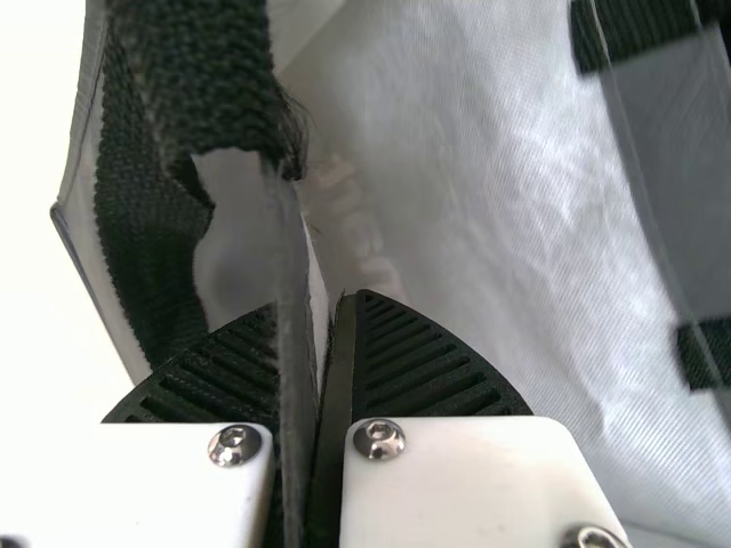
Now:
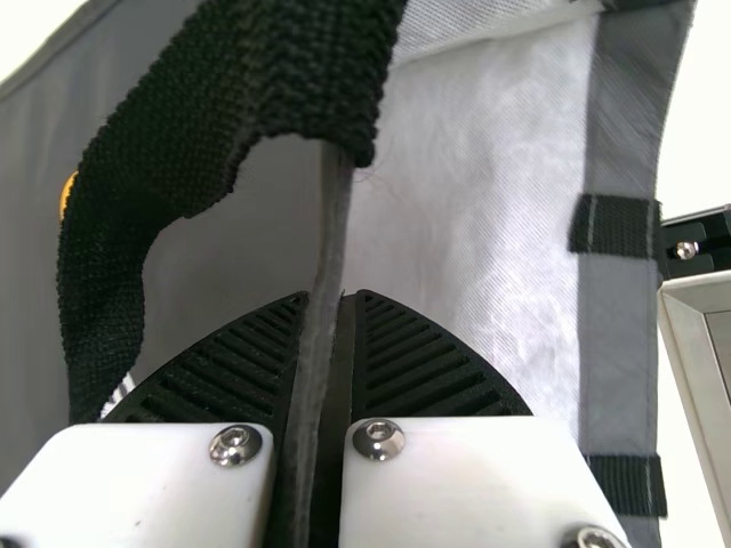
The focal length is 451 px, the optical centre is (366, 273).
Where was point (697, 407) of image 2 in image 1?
out of view
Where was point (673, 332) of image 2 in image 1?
out of view
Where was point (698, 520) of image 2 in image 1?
out of view
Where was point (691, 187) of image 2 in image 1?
out of view
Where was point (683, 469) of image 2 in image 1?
out of view
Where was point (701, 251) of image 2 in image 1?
out of view
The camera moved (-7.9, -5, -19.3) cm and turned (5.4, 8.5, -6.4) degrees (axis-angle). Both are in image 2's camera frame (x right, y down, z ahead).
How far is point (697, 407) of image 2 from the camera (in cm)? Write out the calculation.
Same point in image 1: out of view, so can't triangulate
Depth by eye ≈ 46.5 cm
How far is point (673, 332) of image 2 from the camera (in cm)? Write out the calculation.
Same point in image 1: out of view, so can't triangulate
Depth by eye ≈ 46.3 cm
